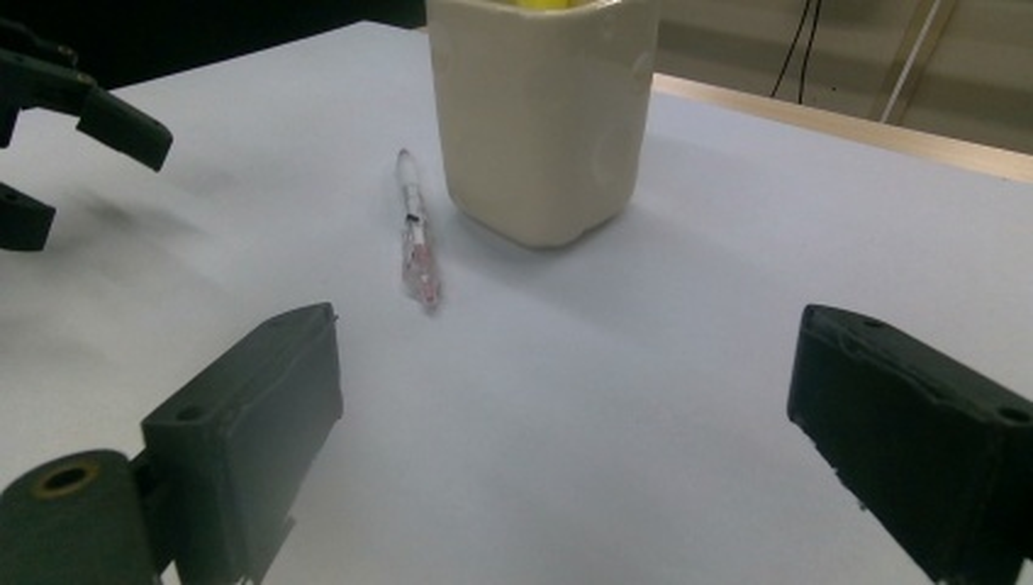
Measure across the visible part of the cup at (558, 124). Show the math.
Actual size ≈ 9.4 cm
Edges: (439, 124), (644, 124)
Size in pixels = 644 − 439 = 205 px
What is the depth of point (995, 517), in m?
0.062
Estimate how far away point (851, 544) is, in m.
0.149
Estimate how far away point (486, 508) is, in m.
0.160
